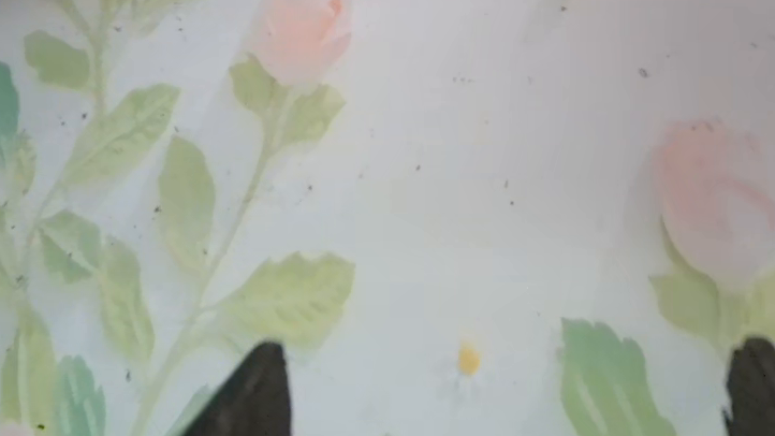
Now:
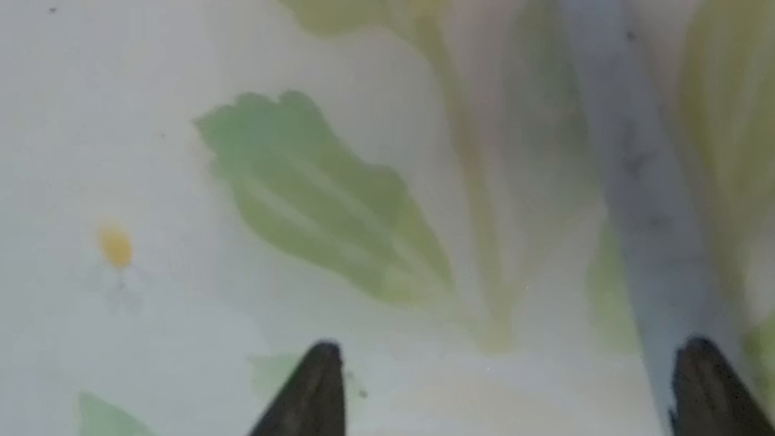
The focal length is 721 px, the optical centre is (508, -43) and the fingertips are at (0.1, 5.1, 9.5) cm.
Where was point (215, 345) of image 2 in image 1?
out of view
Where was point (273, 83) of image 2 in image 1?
[623, 328]
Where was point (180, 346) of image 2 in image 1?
out of view
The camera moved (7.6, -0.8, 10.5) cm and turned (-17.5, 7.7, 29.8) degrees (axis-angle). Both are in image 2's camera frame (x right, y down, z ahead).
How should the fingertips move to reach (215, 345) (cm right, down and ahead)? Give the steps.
Same point in image 1: out of view, so can't triangulate
Estimated depth ≈ 14.1 cm
Right of the camera ≈ -5.7 cm
Down from the camera ≈ 7.0 cm
Offset = (right, down, depth) - fingertips = (-5.7, 7.0, 14.1) - (0.1, 5.1, 9.5) = (-5.8, 1.9, 4.6) cm
Between the fingers? no
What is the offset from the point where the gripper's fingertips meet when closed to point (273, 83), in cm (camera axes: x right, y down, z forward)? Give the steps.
Same point in image 1: (623, 328)
Lens distortion: small
With the camera's turn undone = (623, 328) rotated by (17.5, -7.7, -29.8) degrees = (621, 15)
Shift in x = 621 - 273 = 348 px
Pixels from centre = 621 - 508 = 113 px
Depth = (focal length · move right - pixels from centre · move ahead) / shift = (721 · 7.6 - 113 · 10.5) / 348 = (5479.6 - 1186.5) / 348 = 4293.1 / 348 = 12.3 cm
Right of the camera = (x - centre x) · depth / focal length = (273 - 508) · 12.3 / 721 = -4.0 cm
Down from the camera = (y - centre y) · depth / focal length = (83 - (-43)) · 12.3 / 721 = 2.1 cm
Offset = (right, down, depth) - fingertips = (-4.0, 2.1, 12.3) - (0.1, 5.1, 9.5) = (-4.1, -3.0, 2.8) cm
Between the fingers? no
